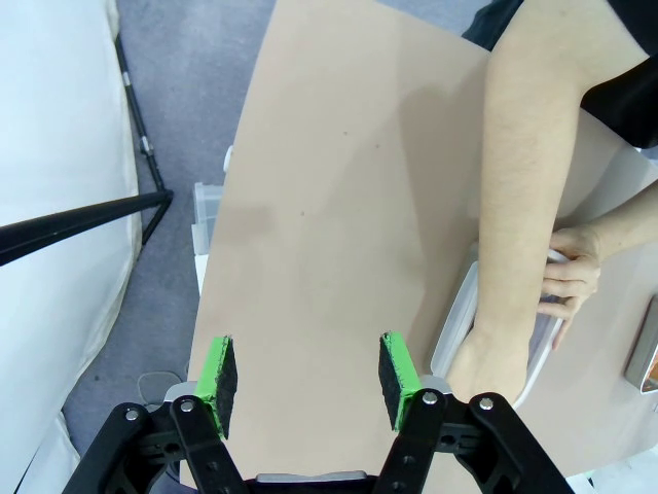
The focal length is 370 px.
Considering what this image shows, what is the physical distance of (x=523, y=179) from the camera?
0.253 metres

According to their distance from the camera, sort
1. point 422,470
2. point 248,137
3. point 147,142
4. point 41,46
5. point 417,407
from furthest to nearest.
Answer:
point 147,142 > point 41,46 > point 248,137 > point 417,407 > point 422,470

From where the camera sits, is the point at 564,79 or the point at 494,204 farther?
the point at 494,204

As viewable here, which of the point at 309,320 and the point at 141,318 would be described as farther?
the point at 141,318

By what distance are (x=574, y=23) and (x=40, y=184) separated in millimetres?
1009

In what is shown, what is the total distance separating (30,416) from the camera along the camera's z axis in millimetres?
799

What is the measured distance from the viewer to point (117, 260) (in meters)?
1.195

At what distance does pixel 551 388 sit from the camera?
17.63 inches

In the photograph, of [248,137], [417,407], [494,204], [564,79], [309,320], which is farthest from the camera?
[309,320]

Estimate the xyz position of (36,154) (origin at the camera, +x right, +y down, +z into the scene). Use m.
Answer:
(-0.687, -0.242, 0.693)

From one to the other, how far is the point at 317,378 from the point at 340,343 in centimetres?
4.7

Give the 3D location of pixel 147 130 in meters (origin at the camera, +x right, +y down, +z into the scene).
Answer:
(-0.665, -0.479, 1.273)

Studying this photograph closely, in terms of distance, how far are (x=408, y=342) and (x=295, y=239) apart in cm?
16.8

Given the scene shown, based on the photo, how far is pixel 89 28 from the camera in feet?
3.185

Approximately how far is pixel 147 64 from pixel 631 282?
5.322 ft

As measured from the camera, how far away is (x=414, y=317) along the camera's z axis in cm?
39.0

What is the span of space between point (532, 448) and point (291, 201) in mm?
301

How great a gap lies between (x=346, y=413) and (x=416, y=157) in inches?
11.38

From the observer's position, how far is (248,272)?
35.5 cm

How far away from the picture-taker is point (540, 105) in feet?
0.746

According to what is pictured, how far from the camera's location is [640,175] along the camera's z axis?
415 mm

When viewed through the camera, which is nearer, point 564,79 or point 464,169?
point 564,79

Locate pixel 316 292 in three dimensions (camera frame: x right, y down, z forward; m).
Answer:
(-0.005, 0.037, 0.369)
